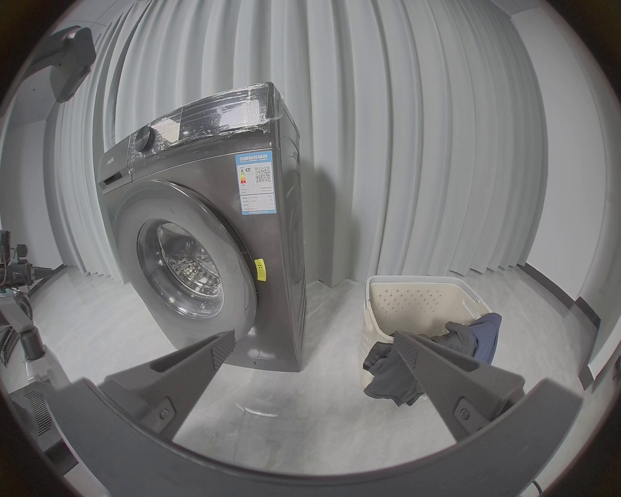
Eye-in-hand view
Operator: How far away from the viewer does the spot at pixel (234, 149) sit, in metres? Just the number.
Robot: 0.249
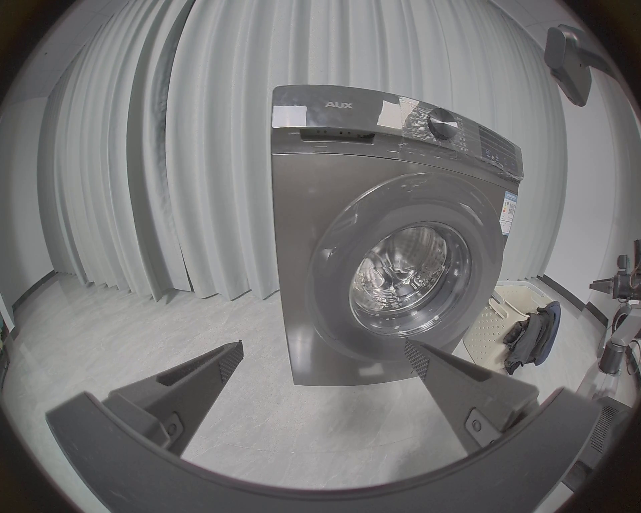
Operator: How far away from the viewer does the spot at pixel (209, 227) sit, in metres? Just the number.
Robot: 0.799
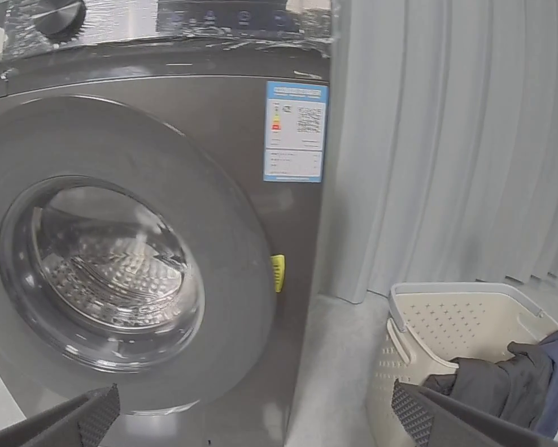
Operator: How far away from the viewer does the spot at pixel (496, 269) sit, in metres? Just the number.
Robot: 1.259
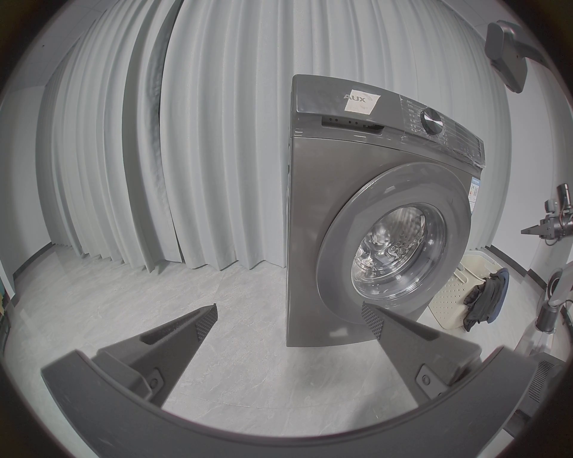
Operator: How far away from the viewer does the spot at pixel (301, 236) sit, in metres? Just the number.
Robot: 0.326
